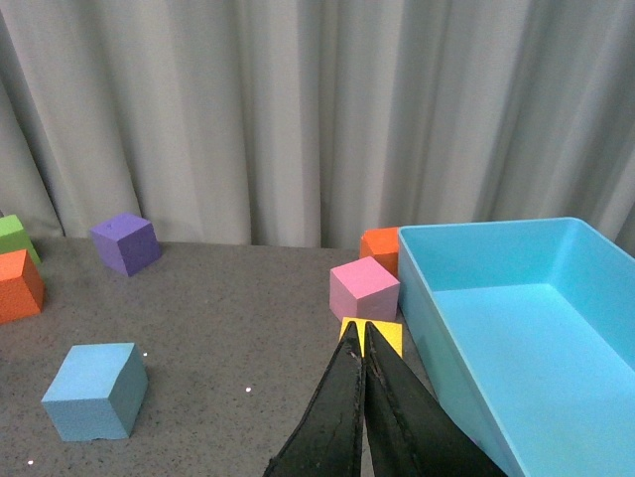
Input: Measured side to side, is the resting block at (91,401) larger than 3.4 centimetres? Write 1 for yes and 0 for no.
Output: 1
Input: which of the resting block at (91,401) and the turquoise bin at (519,307) does the camera see from farther away
Answer in a sentence.
Output: As for the resting block at (91,401) and the turquoise bin at (519,307), the farther away is the turquoise bin.
Input: I'd like to know the distance between the turquoise bin at (519,307) and the resting block at (91,401). Answer in a sentence.
Output: The actual distance between the turquoise bin at (519,307) and the resting block at (91,401) is close to 47.3 centimetres.
